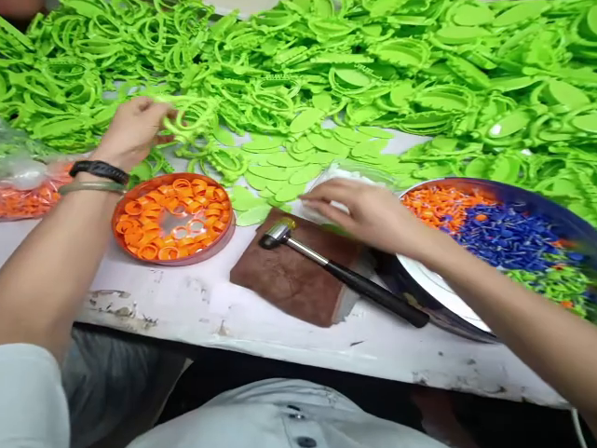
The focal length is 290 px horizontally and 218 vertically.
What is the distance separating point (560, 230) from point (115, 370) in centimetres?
83.3

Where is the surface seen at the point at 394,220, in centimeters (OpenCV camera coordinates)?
(8.4, -0.7, 29.2)

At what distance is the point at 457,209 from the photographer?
50.3 centimetres

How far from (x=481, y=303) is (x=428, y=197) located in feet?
0.769

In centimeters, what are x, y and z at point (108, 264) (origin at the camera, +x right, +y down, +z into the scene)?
(-27.1, 7.9, 38.9)

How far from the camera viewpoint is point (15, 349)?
0.177 m

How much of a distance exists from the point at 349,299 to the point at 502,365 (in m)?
0.194

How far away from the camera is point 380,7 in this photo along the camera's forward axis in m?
0.475

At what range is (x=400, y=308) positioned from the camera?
39.6cm

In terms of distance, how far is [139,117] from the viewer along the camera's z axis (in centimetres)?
27.4

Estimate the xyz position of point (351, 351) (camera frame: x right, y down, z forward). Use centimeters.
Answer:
(5.4, 19.4, 40.3)

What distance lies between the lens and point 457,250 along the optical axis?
30.3 centimetres

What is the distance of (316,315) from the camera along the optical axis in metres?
0.383

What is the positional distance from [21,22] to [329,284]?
36.98 inches

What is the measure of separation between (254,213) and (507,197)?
0.401 m

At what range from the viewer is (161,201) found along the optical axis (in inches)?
16.35

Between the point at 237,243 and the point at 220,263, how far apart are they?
4.6cm

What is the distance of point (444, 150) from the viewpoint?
0.531 metres
